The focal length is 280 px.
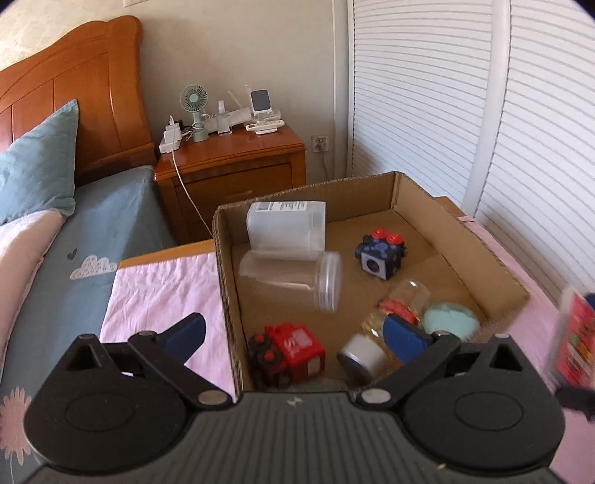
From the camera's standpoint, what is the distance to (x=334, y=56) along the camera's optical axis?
3.211ft

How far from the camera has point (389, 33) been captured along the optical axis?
2.209 feet

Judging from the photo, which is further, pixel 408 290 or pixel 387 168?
pixel 387 168

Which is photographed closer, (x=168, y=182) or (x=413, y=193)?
(x=413, y=193)

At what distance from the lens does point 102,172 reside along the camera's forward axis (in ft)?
2.621

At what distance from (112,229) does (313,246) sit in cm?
54.4

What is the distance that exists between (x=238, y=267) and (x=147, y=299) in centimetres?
12.4

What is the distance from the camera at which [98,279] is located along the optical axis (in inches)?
17.81

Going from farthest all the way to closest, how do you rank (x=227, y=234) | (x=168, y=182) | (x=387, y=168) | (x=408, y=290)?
1. (x=387, y=168)
2. (x=168, y=182)
3. (x=227, y=234)
4. (x=408, y=290)

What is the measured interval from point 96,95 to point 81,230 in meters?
0.503

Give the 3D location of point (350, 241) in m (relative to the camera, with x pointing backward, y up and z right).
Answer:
(-0.342, 0.010, 0.070)

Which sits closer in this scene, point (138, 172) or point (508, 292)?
point (508, 292)

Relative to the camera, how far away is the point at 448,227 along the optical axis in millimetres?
280

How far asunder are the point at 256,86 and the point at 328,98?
33.4 cm

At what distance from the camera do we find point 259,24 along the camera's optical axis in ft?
2.687

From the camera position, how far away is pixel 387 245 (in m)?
0.284

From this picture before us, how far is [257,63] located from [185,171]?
57.8 centimetres

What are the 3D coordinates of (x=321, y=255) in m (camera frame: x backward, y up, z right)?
(-0.277, -0.006, 0.027)

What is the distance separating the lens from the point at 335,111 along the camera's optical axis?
45.18 inches

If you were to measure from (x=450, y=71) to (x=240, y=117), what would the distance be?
74.3cm

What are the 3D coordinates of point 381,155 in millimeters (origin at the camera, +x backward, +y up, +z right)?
(-1004, 366, 341)

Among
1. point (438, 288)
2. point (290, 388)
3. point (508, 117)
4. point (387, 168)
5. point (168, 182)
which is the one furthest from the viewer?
point (387, 168)

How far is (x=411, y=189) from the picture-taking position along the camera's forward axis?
0.336m
